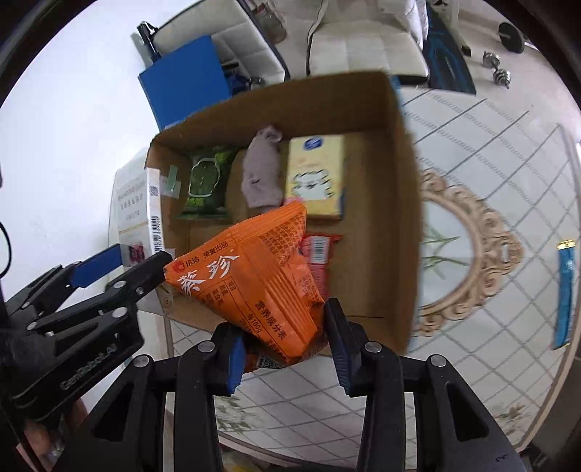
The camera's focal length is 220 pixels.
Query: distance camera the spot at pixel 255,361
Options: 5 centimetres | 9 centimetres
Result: 9 centimetres
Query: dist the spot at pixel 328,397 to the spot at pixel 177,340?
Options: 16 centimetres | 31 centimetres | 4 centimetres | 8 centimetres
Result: 31 centimetres
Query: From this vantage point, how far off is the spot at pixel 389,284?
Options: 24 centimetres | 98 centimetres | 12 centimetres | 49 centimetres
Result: 24 centimetres
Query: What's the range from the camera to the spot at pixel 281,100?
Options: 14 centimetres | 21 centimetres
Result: 21 centimetres
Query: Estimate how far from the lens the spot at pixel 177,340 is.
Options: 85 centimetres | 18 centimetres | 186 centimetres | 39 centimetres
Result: 39 centimetres
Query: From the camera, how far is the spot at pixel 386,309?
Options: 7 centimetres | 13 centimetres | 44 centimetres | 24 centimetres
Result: 24 centimetres
